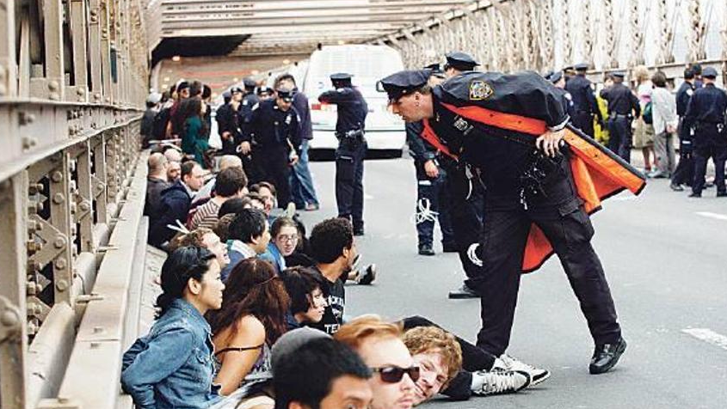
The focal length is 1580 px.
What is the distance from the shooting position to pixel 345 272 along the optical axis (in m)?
9.47

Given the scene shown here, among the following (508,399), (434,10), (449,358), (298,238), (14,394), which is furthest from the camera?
(434,10)

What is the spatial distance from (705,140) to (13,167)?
19.1 m

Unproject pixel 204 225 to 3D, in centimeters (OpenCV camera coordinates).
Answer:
(-113, 15, 1122)

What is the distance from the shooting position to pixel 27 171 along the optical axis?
4.71m

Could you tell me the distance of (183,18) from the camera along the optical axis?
140ft

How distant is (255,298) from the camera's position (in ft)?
23.0

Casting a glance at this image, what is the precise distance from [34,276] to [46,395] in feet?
3.45

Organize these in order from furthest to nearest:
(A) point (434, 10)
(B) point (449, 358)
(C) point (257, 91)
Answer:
(A) point (434, 10) → (C) point (257, 91) → (B) point (449, 358)

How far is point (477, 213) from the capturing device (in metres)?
12.3

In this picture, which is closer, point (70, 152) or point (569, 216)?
point (70, 152)

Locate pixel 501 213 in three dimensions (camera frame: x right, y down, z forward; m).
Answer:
(0.78, 0.05, 8.97)

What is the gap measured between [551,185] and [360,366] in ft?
16.9

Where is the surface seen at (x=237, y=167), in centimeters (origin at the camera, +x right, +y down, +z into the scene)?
(-98, -28, 1230)

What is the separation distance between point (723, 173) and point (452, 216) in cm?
994

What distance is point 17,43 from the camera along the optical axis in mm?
5442

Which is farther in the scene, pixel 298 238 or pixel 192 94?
pixel 192 94

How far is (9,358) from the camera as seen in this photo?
3.91 metres

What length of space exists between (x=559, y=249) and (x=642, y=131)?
1783 centimetres

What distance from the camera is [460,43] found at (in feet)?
160

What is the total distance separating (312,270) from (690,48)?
20.6 metres

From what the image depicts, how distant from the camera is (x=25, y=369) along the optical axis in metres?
3.97
